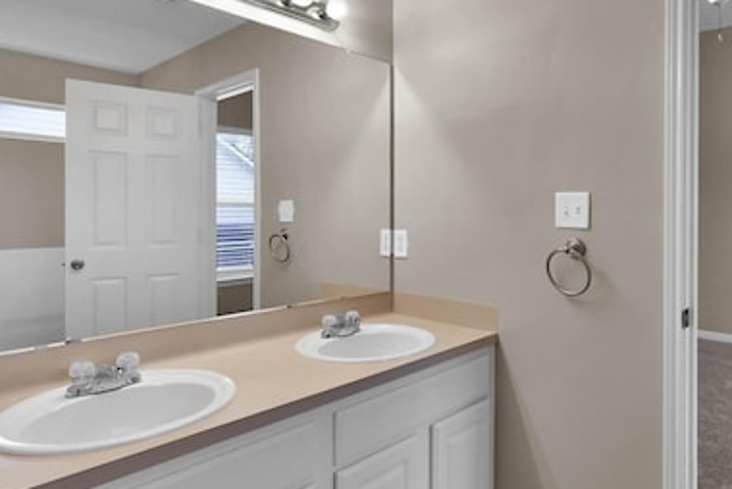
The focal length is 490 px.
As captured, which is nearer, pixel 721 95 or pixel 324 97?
pixel 324 97

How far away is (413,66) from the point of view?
2061 millimetres

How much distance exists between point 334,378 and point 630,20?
1.38m

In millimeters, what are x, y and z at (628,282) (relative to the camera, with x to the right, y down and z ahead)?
(826, 119, 1429)

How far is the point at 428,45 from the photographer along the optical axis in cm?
199

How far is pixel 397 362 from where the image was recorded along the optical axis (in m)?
1.49

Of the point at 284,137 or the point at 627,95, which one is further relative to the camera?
the point at 284,137

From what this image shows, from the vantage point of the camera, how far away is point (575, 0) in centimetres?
150

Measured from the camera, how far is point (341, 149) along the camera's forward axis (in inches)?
83.7

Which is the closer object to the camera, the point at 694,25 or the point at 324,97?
the point at 694,25

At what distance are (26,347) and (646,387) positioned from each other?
1.72m

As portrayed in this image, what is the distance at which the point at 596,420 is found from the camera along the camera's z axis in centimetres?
155

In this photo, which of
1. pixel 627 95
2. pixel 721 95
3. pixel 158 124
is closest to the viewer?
pixel 627 95

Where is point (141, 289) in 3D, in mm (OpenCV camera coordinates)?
(-655, 130, 1670)

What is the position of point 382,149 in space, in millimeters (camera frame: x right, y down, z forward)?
(90, -422, 2168)

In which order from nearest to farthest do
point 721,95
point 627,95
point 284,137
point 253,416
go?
point 253,416, point 627,95, point 284,137, point 721,95

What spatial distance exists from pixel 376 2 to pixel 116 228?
1.34 metres

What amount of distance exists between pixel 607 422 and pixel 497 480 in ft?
1.74

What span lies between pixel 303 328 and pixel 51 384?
2.56 ft

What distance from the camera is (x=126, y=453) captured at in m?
1.04

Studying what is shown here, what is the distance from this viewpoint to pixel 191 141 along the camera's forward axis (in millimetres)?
1754

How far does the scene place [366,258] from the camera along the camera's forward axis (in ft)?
7.14

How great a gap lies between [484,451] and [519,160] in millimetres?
1071
